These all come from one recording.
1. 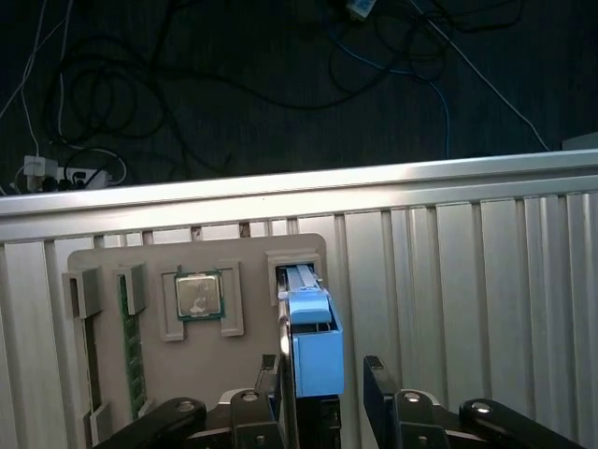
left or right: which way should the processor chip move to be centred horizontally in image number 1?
right
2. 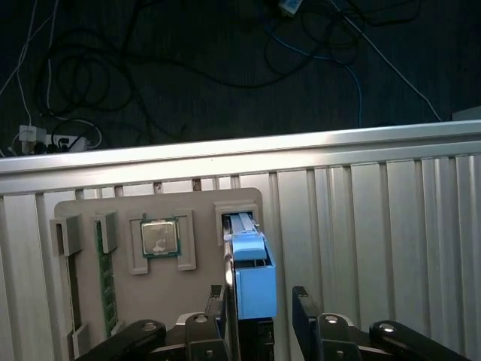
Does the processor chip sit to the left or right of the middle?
left
